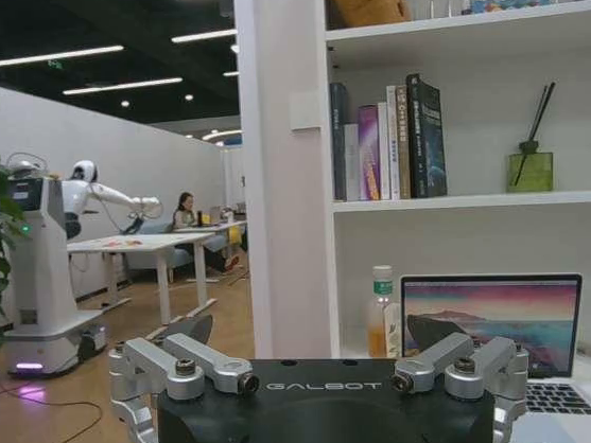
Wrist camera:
### is the shelf at column 479, row 200 closer than 0.5 metres to the camera
No

### Distance of the point at column 52, row 391 from the lens, in m?
Depth: 2.45 metres.

### Compare the green reed diffuser at column 529, row 169 with the distant white table at column 150, row 245: which one is closer to the camera?
The green reed diffuser is closer.

